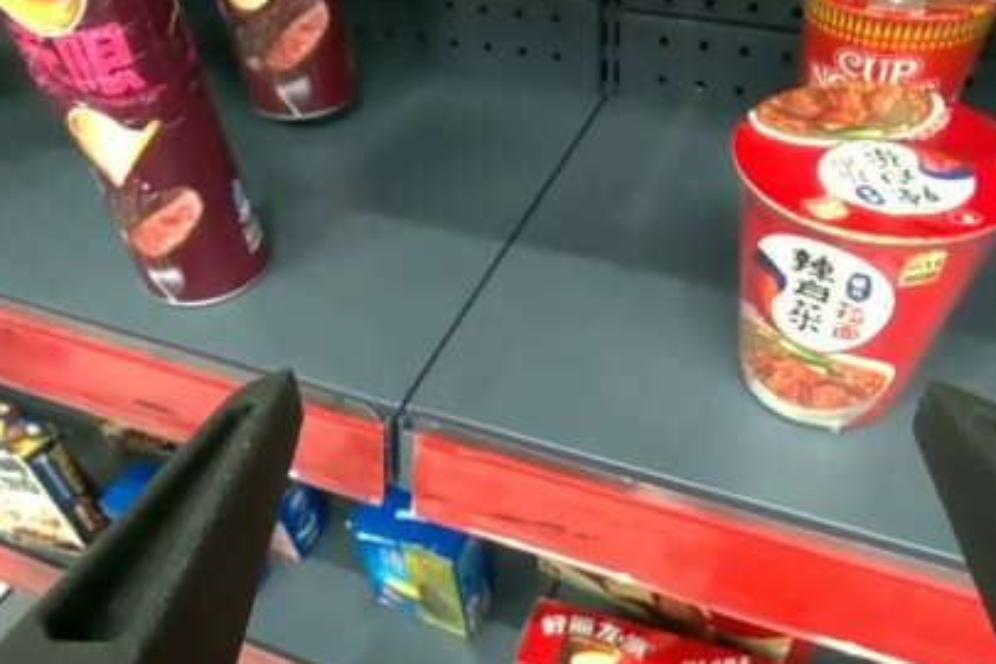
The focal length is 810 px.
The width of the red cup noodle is 4 inches.
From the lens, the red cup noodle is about 10 inches away.
